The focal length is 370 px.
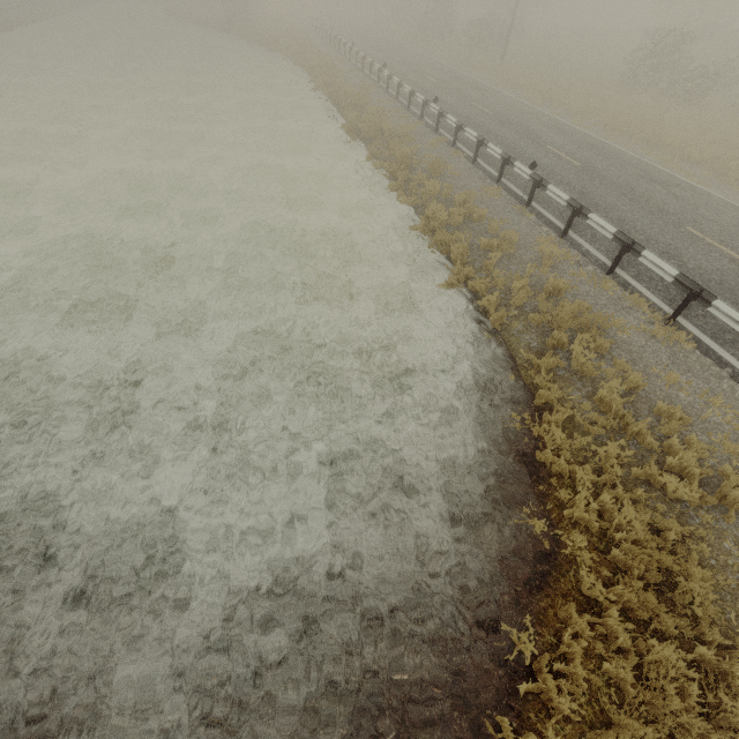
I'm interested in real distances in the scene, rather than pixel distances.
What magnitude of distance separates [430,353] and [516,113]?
60.7 ft

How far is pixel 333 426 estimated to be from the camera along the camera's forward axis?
6750mm

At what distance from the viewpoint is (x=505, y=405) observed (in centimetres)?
703

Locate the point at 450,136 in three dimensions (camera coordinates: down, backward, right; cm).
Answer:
(-1052, -1670, 368)

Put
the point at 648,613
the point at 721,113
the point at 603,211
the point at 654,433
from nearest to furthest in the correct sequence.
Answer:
the point at 648,613 < the point at 654,433 < the point at 603,211 < the point at 721,113

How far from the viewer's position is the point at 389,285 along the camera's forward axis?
992cm

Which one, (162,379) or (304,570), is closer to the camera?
(304,570)

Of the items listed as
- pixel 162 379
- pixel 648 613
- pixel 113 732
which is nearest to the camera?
pixel 113 732

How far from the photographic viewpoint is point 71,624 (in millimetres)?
4566

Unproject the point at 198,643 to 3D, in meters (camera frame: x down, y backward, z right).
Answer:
(3.33, -4.48, -2.08)

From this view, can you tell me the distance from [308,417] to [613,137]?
21213 millimetres

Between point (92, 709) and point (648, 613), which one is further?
point (648, 613)

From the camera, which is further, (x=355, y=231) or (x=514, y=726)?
(x=355, y=231)

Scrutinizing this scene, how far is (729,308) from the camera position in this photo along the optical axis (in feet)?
24.4

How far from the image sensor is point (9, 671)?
423 centimetres

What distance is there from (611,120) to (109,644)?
26655 mm

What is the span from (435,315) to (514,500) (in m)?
4.68

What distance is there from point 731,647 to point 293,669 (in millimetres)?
5327

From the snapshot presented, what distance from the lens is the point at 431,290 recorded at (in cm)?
970

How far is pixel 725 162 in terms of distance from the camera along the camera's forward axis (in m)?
15.2

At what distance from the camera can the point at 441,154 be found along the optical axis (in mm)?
15586

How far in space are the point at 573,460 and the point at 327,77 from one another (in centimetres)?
2786
